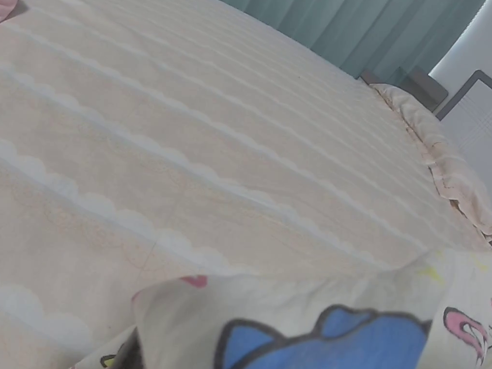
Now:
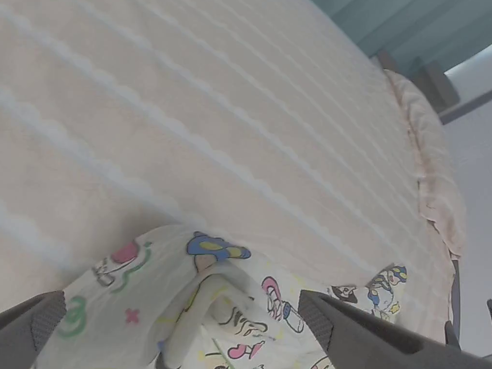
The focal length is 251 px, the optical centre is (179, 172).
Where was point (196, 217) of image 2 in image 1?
[204, 167]
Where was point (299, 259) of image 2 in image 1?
[323, 216]
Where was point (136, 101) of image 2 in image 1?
[138, 86]
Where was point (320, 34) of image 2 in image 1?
[300, 57]
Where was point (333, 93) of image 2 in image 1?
[322, 95]
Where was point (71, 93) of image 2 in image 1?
[81, 79]
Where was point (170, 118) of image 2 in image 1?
[169, 98]
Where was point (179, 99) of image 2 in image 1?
[176, 87]
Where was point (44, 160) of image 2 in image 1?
[57, 118]
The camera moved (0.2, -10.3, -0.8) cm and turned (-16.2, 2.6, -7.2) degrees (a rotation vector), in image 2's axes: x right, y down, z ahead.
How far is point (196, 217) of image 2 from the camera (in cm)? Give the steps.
In image 1: (204, 167)
Lens distortion: small
Corrected for the turn = (204, 167) rotated by (16.2, -2.6, 7.2) degrees = (198, 97)
Disparity in y = 97 − 217 = -120 px
Pixels from centre = 97 − 172 = -75 px
Depth = (focal length × move down − pixels from centre × move ahead) ÷ disparity = (251 × (-10.3) − (-75) × (-0.8)) ÷ (-120) = (-2585.3 − 60) ÷ (-120) = -2645.3 ÷ (-120) = 22.0 cm
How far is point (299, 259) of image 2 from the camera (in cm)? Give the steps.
In image 1: (323, 216)
Lens distortion: too large to triangulate
Depth ≈ 25.8 cm
